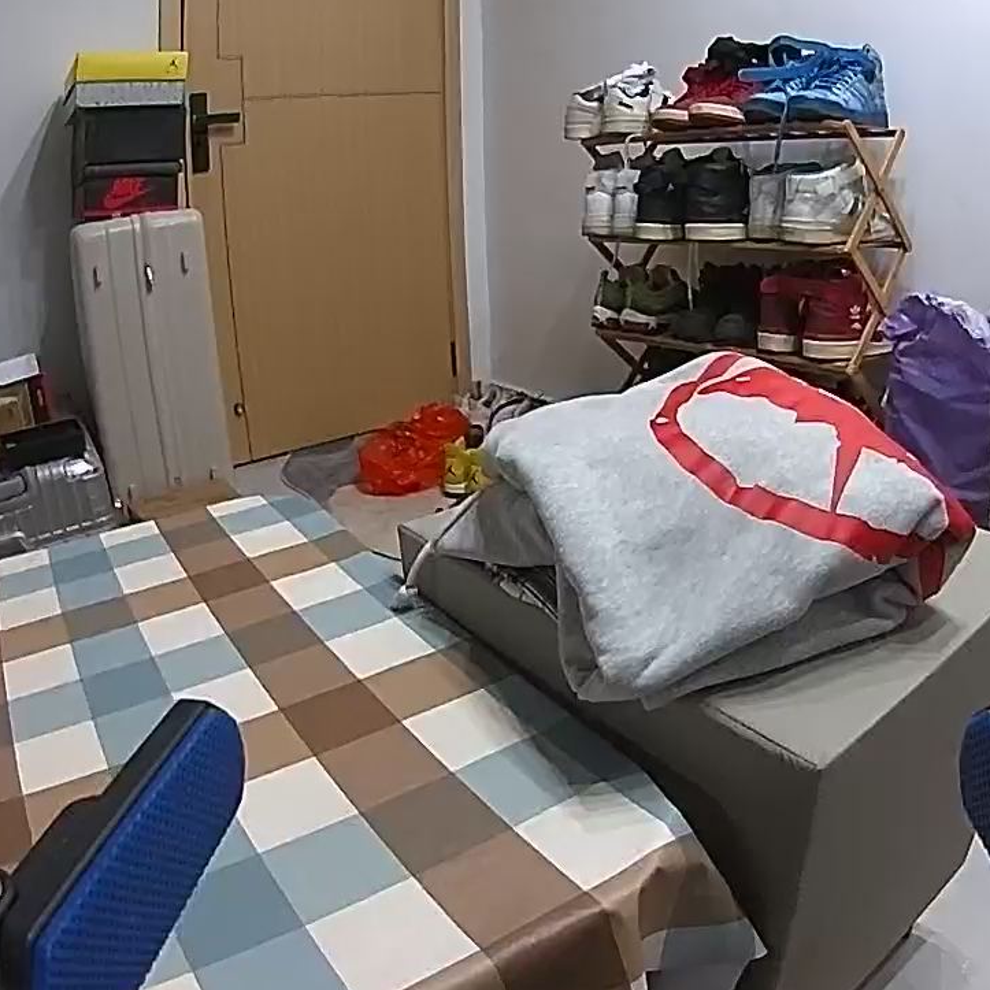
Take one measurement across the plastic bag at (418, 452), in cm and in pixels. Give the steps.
Actual span ≈ 29.9 cm
Edges: (359, 485), (467, 426)
Span in the image = √((467 − 359)² + (485 − 426)²) = 123 px
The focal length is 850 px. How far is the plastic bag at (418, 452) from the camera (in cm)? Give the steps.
Distance from the camera = focal length × actual span / span in the image = 850 × 29.9 / 123 = 206.6 cm
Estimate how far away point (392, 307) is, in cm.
228.4
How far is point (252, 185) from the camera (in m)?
1.905
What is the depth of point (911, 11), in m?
1.309
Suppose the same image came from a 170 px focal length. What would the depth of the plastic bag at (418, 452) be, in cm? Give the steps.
Distance from the camera = focal length × actual span / span in the image = 170 × 29.9 / 123 = 41.3 cm
